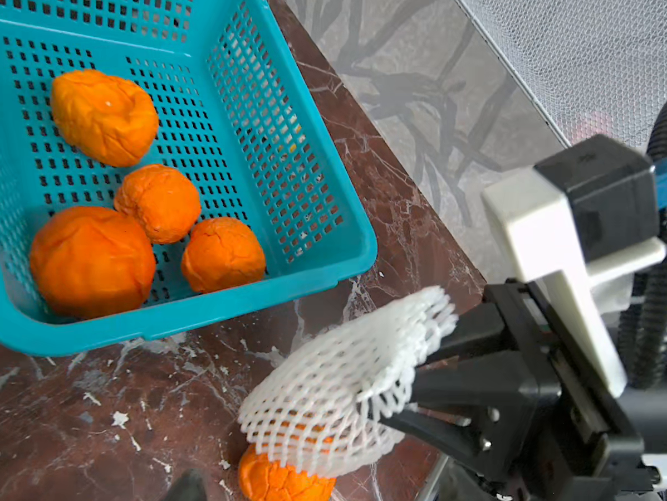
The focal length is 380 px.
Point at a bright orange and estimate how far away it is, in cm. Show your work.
Location: (106, 119)
Opposite edges: (88, 156), (115, 76)
Apparent span = √((115 - 88)² + (156 - 76)²) = 84 px
Physical span ≈ 6.4 cm
Distance = focal length × physical span / apparent span = 380 × 6.4 / 84 = 29.0 cm
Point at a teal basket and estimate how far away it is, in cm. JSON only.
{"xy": [20, 13], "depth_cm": 32.6}
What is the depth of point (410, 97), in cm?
64.2
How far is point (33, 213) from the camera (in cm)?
27.8
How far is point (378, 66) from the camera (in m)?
0.656
